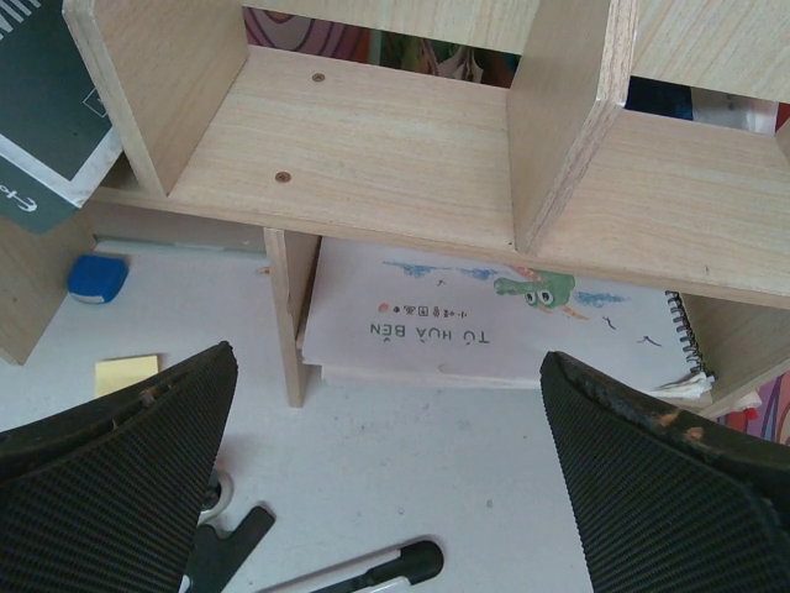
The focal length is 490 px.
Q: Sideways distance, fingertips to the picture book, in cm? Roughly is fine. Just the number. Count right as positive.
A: 7
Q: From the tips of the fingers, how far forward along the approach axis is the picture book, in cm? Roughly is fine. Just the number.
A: 13
